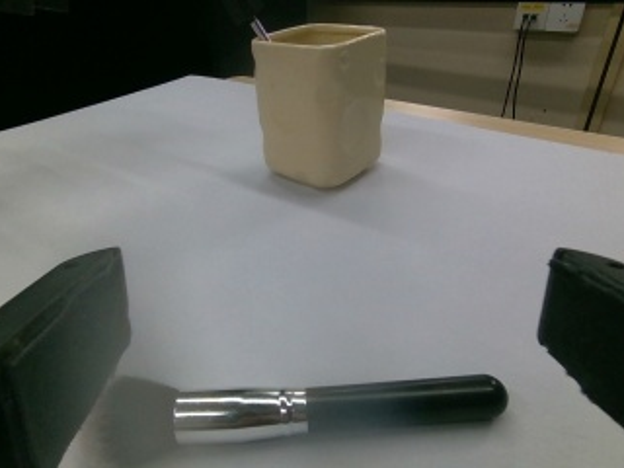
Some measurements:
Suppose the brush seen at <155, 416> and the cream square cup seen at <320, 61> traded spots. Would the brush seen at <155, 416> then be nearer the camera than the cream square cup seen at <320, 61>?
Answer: No
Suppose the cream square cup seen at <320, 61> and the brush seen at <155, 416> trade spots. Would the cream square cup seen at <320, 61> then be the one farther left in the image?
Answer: Yes
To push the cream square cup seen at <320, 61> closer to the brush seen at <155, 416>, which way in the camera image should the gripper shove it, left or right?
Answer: Left
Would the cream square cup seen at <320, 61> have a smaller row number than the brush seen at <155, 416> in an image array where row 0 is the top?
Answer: Yes
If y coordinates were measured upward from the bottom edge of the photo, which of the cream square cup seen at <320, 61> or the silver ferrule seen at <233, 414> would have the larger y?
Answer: The cream square cup
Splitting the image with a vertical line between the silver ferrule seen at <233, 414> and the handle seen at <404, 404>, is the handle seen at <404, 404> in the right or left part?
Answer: Right
